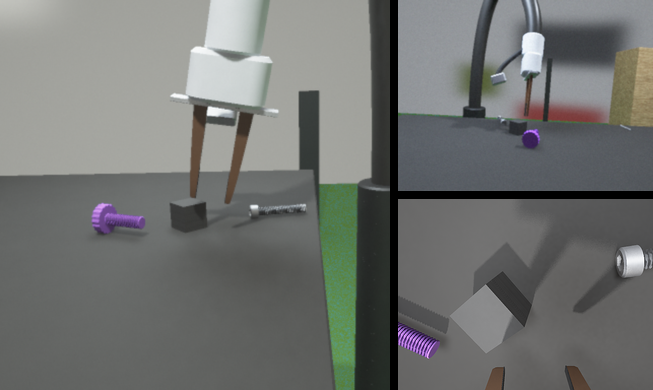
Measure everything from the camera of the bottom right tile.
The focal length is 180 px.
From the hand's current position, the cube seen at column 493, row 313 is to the left.
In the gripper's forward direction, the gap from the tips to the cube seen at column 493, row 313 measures 15 millimetres.
